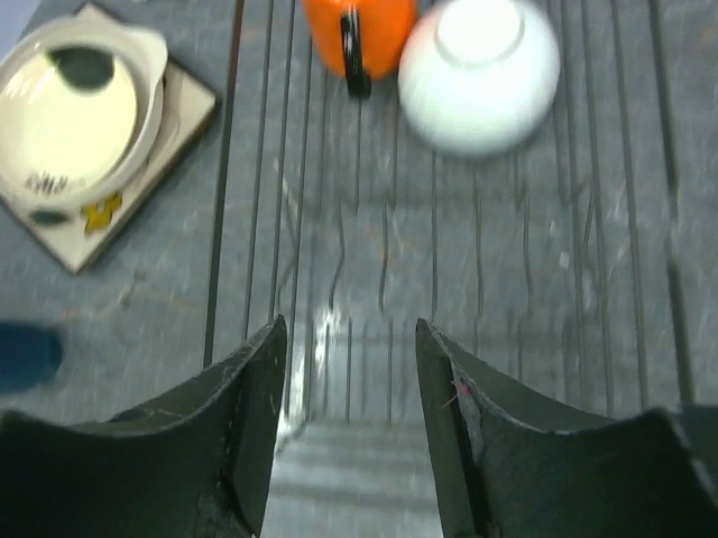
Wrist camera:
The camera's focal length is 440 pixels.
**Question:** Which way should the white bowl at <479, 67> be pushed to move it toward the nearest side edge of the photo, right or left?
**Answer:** right

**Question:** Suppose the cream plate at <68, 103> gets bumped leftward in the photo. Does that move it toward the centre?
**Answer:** no

